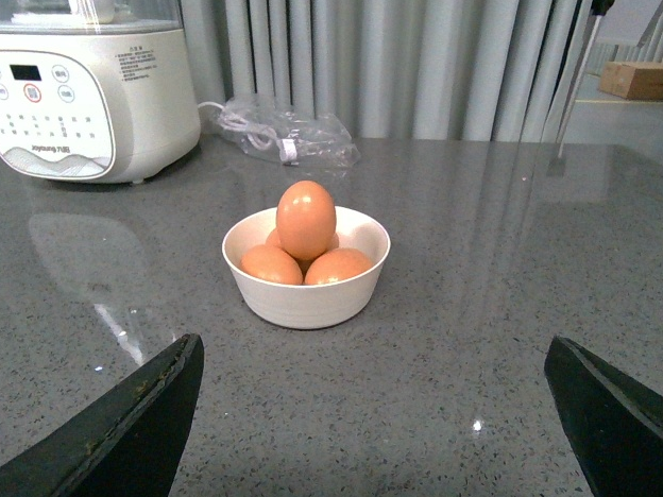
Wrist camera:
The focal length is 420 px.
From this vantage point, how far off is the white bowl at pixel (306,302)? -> 26.9 centimeters
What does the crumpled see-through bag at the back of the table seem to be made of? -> It seems to be made of clear plastic.
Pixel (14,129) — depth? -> 46.0 centimeters
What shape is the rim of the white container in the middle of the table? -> Round, like a circle
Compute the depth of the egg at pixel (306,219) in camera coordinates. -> 28.5 centimeters
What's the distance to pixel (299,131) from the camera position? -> 60.5 centimeters
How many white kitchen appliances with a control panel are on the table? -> There is one white appliance with a control panel.
